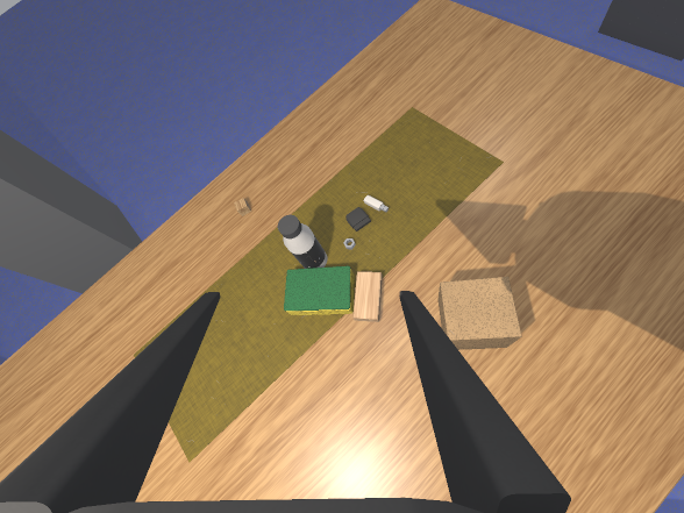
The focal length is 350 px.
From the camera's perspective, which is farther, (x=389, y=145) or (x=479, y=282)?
(x=389, y=145)

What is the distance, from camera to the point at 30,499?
6.2 cm

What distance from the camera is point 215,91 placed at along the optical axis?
80.89 inches

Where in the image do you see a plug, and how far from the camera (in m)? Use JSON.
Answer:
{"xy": [357, 219], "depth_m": 0.577}

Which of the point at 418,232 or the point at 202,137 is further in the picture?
the point at 202,137

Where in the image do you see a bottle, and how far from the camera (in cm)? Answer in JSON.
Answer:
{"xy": [301, 242], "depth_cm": 48.3}

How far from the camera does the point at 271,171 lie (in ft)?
2.205

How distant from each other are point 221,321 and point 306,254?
193mm

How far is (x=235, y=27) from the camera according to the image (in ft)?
7.427

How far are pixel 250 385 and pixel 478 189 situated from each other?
0.468m

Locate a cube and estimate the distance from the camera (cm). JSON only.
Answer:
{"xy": [242, 206], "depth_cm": 62.8}

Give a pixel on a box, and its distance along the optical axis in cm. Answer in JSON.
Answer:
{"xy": [478, 313], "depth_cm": 41.2}

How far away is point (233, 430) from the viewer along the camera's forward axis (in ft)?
1.644

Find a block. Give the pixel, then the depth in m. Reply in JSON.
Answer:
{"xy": [368, 297], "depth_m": 0.514}

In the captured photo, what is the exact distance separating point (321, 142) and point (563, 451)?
1.960ft

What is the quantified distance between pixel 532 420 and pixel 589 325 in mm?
144

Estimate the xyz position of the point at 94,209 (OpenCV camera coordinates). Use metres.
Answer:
(-1.077, -0.203, 1.509)

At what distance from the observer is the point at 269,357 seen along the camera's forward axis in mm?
531

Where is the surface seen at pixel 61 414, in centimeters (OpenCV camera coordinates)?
(-45.8, 25.7, 56.8)

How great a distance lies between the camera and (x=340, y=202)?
0.610 metres

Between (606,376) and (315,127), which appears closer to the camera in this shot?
(606,376)

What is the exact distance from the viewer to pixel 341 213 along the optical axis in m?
0.602

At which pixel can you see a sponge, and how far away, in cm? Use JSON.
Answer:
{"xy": [319, 291], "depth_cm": 51.8}
